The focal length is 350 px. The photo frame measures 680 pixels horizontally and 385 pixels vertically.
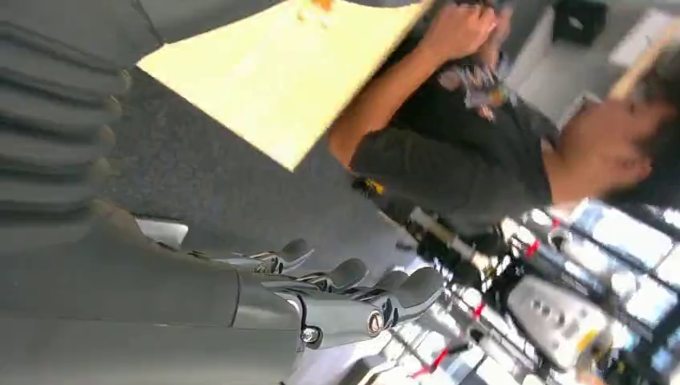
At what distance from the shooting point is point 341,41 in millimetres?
536

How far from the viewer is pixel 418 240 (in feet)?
6.293

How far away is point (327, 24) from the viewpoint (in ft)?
1.653

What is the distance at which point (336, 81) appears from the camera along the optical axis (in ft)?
1.885

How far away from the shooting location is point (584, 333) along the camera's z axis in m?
1.420

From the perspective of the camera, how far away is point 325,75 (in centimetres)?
55.4

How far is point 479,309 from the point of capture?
1.759 m

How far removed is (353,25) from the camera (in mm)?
533
